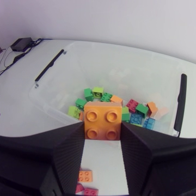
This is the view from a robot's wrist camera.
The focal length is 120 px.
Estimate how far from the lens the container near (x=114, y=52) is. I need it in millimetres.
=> roughly 260 millimetres
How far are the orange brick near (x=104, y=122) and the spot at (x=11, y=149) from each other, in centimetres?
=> roughly 7.2 centimetres
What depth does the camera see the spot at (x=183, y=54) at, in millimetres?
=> roughly 409 millimetres
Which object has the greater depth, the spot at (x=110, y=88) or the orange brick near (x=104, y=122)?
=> the spot at (x=110, y=88)
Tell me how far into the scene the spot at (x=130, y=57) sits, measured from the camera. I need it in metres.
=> roughly 0.251 metres
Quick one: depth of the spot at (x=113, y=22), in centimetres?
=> roughly 45.5 centimetres
